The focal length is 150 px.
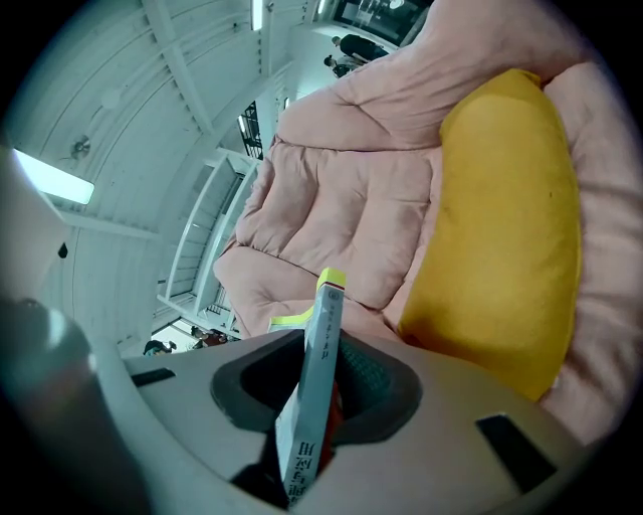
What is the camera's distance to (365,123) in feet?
0.87

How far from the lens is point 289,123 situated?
14.38 inches

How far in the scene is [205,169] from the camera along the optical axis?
1.46 m

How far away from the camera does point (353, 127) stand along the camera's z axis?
0.28 m
